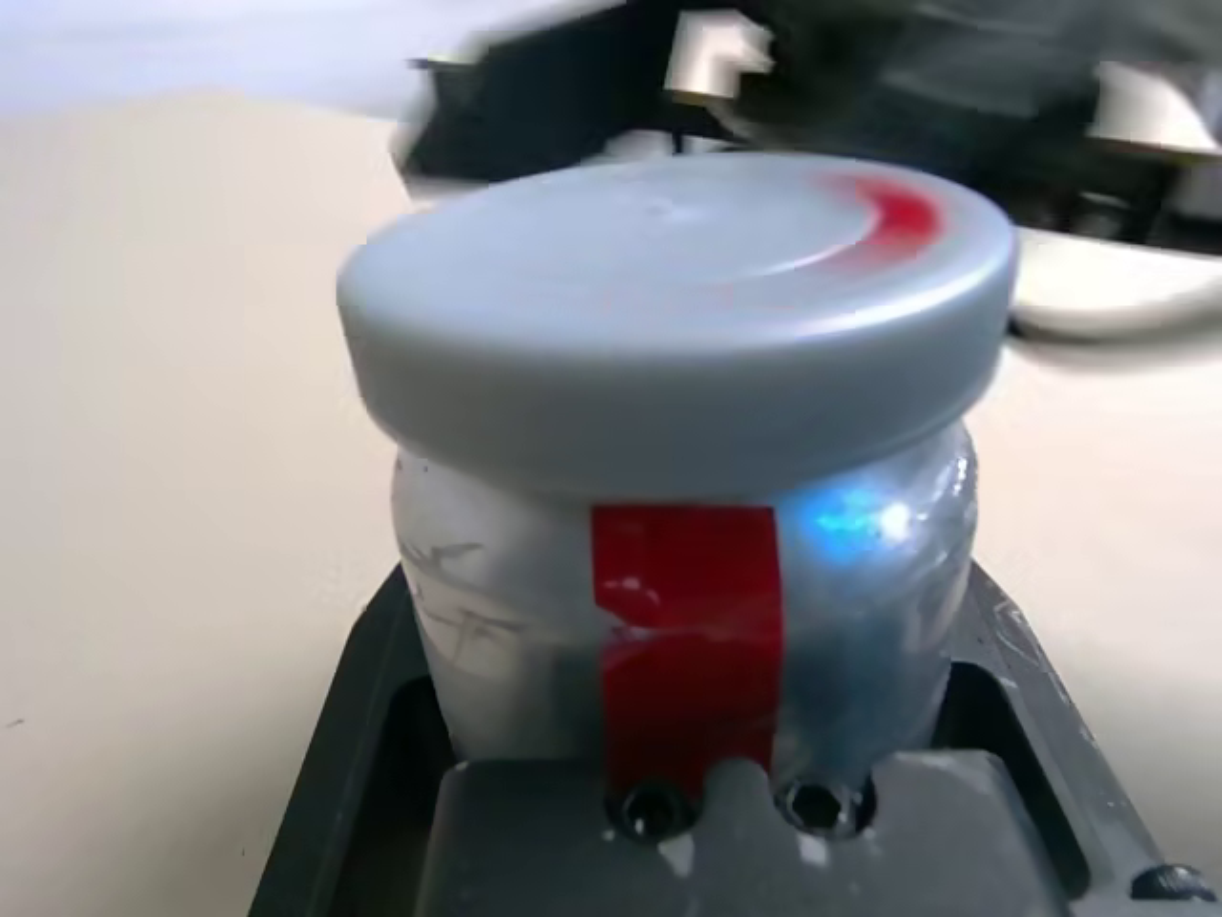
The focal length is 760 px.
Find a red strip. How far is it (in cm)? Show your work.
Location: (688, 621)
Opposite edges: (604, 649), (781, 649)
Size in the image = 781 − 604 = 177 px
True size ≈ 1.5 cm
Depth = focal length × true size / size in the image = 760 × 1.5 / 177 = 6.4 cm
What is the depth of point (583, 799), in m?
0.06
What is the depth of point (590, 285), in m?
0.06
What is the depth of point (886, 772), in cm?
6.1
